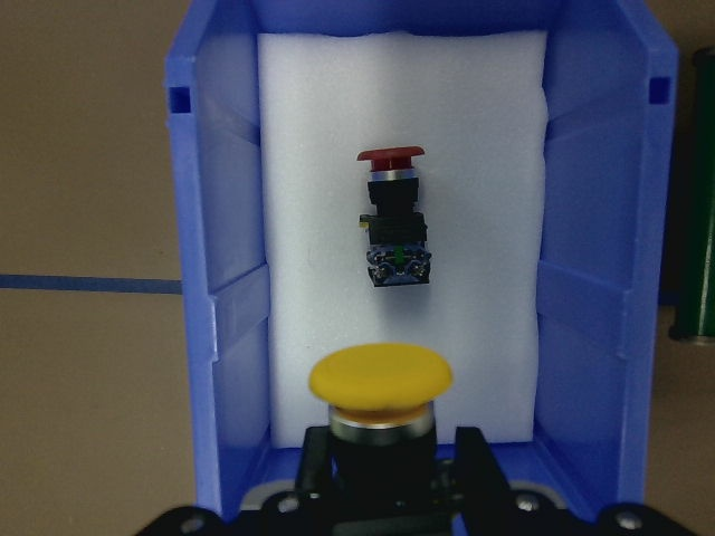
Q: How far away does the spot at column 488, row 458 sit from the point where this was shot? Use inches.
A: ~5.3 inches.
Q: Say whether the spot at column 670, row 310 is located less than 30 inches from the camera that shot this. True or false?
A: True.
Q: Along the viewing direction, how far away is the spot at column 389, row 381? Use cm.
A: ~13.6 centimetres.
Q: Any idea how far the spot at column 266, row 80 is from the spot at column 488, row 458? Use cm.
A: ~25.6 centimetres.
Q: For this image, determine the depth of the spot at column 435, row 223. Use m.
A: ~0.322 metres.
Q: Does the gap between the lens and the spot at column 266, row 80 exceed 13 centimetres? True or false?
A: True.
